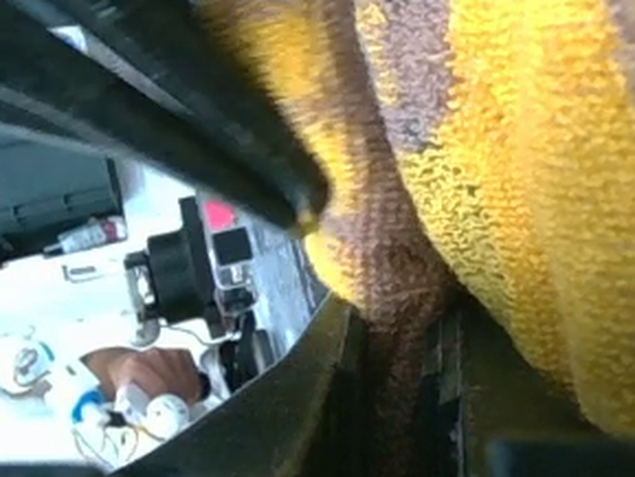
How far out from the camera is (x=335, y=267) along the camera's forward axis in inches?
5.02

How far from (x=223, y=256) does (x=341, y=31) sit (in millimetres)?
790

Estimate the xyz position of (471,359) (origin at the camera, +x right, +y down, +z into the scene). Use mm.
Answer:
(17, 13, 105)

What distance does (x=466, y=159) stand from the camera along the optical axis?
10.1 centimetres

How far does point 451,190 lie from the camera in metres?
0.106

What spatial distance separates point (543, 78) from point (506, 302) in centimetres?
3.3

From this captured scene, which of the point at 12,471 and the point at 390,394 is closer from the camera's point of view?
the point at 12,471

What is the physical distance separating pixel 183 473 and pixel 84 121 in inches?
2.06

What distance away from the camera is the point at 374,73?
4.47 inches

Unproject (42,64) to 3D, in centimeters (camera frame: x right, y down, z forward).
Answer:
(-3.0, -1.9, 11.0)

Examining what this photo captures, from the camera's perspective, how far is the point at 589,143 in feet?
0.246

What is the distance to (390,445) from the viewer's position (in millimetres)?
114

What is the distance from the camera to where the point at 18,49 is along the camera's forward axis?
0.359 feet

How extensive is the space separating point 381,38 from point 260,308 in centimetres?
75.7

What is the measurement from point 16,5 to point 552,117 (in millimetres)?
63

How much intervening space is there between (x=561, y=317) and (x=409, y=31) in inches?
1.38

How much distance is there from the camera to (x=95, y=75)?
114 millimetres

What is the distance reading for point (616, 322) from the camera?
0.081m

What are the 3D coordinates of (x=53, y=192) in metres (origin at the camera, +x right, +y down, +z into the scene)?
(-0.635, -0.117, 2.456)
